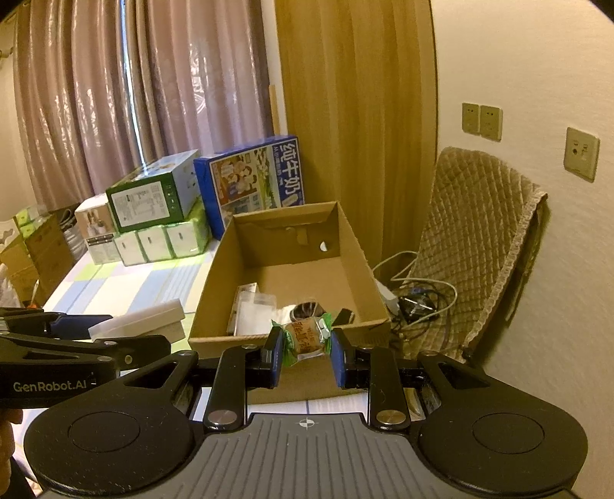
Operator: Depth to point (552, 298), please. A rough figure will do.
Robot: 479 mm.
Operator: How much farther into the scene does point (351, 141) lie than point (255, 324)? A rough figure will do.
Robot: 408 mm.
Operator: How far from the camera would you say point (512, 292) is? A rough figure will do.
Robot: 602 mm.
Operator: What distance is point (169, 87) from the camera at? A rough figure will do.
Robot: 1259 mm.
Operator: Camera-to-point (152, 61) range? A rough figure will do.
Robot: 1147 mm.
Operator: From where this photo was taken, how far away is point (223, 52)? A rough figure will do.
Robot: 1230 mm.
